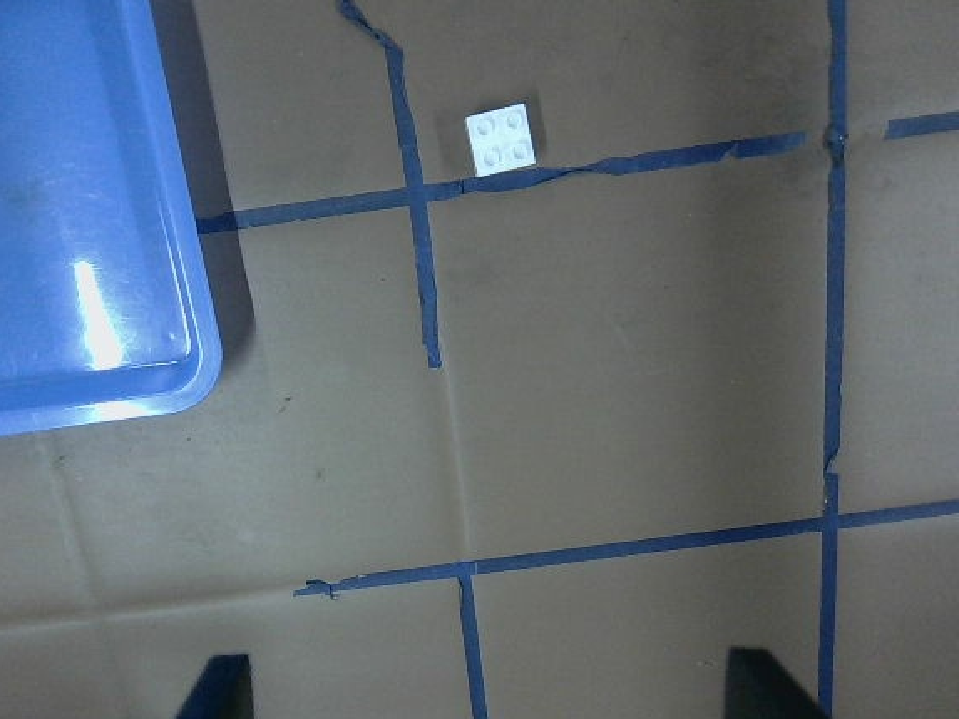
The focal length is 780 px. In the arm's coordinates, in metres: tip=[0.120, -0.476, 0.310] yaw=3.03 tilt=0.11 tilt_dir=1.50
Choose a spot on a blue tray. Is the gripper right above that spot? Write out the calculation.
Blue tray: pixel (49, 303)
Where the gripper would land: (444, 368)
Gap right in the image ≈ -0.233 m
Gap up in the image ≈ 0.044 m
Image right, in the arm's axes = (cos(yaw), sin(yaw)) = (cos(3.03), sin(3.03)) = (-0.994, 0.111)
Image up, in the arm's axes = (-sin(yaw), cos(yaw)) = (-0.111, -0.994)
Move = gap right * image right + gap up * image up = -0.233 * (-0.994, 0.111) + 0.044 * (-0.111, -0.994) = (0.227, -0.070) m
Goal = tip + move = (0.120, -0.476) + (0.227, -0.070) = (0.347, -0.546) m
Distance to move = sqrt(0.227^2 + (-0.070)^2) = 0.238 m
Lined up (within 0.02 m)? 0.238 >= 0.02, so no
